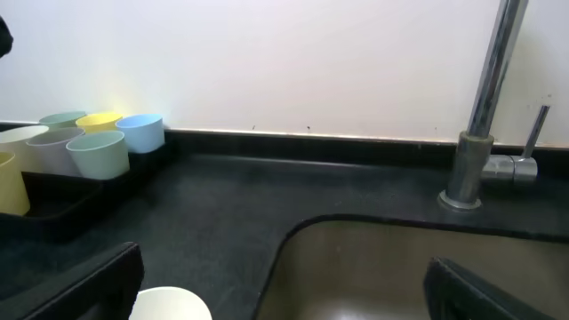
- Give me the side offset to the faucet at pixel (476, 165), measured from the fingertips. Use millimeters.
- Right: 239 millimeters
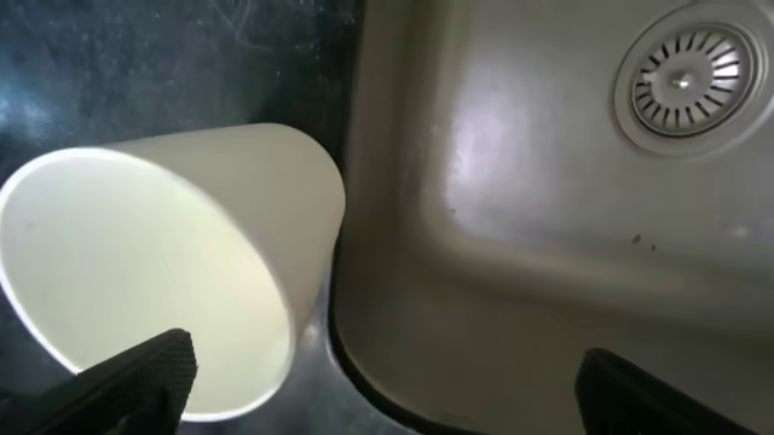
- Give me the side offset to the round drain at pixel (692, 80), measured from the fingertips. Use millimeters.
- Right: 226 millimeters
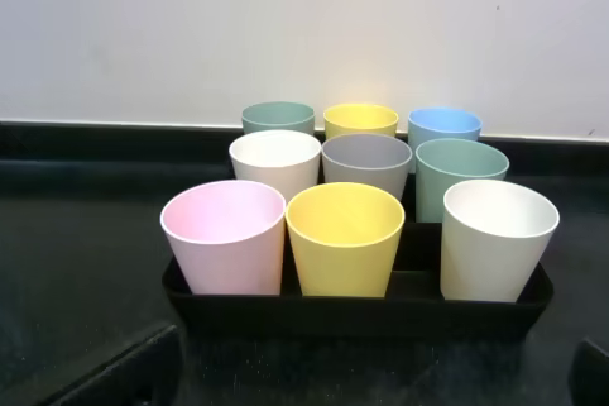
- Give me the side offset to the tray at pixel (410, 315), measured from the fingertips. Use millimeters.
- Right: 26 millimeters
